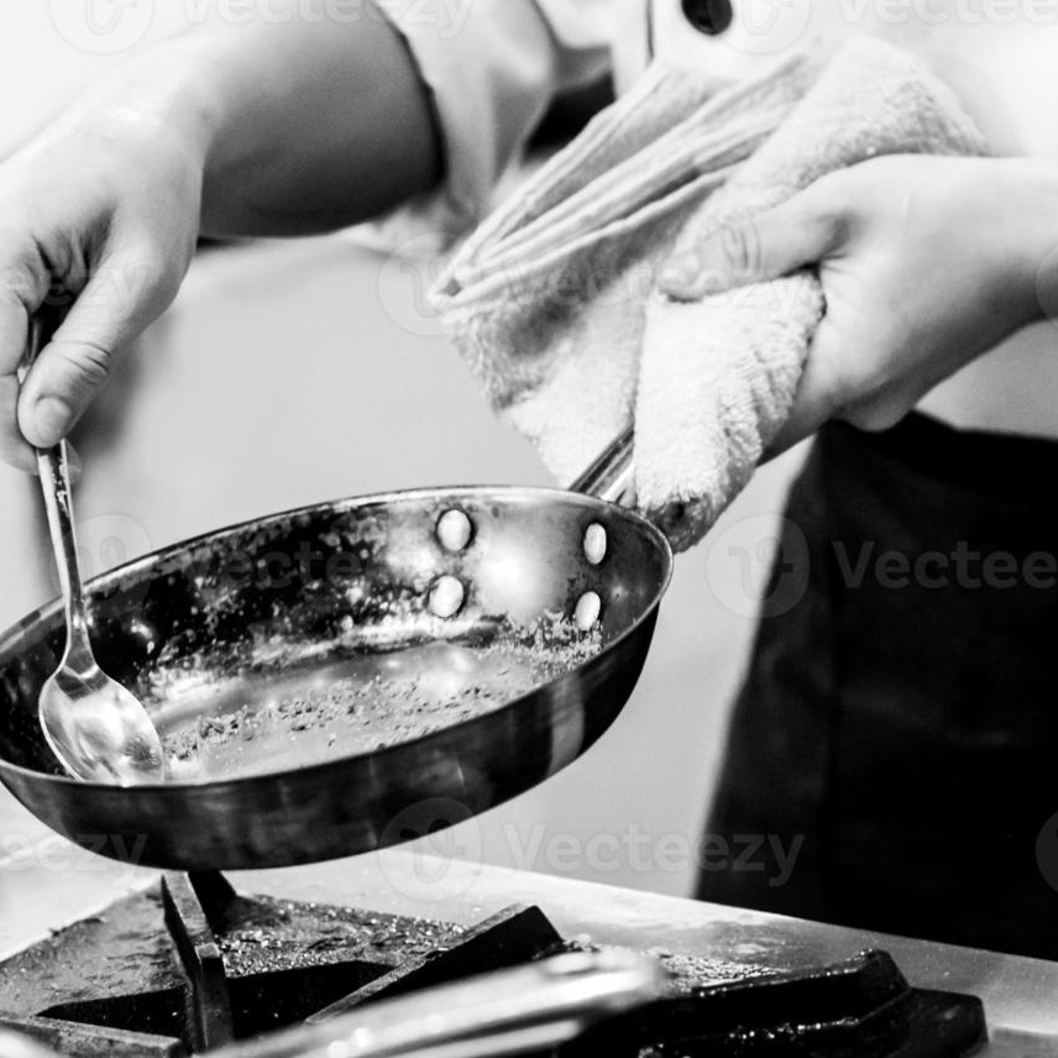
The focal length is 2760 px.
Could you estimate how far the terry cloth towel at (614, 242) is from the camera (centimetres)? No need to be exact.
104 centimetres
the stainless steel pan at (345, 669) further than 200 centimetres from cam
no
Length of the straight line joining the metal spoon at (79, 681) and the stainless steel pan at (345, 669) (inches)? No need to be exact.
4 inches
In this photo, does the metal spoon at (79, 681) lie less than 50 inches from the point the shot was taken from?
yes
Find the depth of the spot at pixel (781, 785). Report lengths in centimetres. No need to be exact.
126 centimetres
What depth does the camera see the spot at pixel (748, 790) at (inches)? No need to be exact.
51 inches
